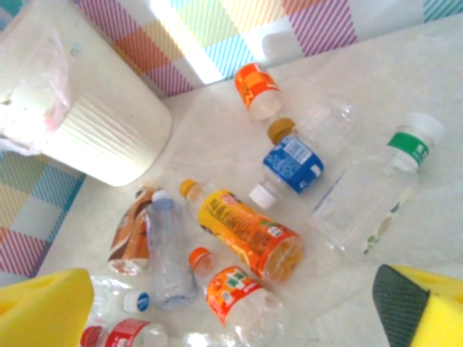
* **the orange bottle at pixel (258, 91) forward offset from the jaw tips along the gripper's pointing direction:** 14.4 inches
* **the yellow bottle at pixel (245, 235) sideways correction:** right by 0.7 inches
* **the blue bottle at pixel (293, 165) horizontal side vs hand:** right
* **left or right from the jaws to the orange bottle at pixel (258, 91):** right
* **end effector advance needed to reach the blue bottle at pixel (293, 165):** 9.0 inches
